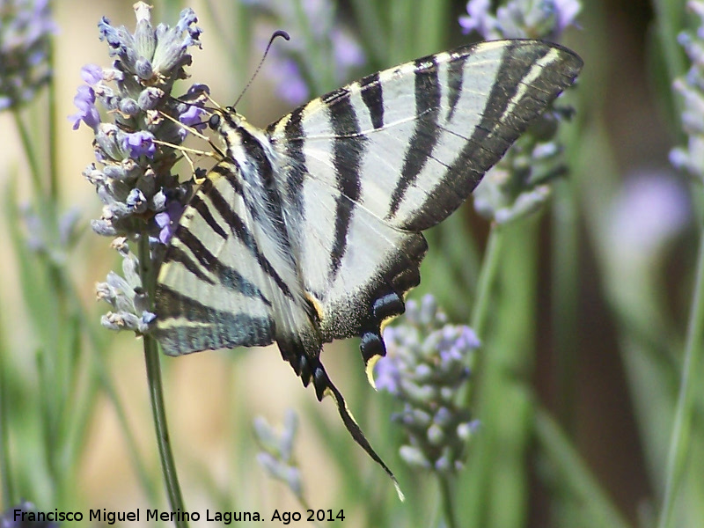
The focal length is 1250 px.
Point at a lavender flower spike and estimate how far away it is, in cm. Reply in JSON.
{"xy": [429, 385], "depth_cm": 15.2}
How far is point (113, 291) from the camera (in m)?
0.135
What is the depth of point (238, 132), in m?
0.155
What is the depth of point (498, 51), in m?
0.144
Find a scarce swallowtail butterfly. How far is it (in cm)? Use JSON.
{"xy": [343, 206], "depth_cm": 16.1}
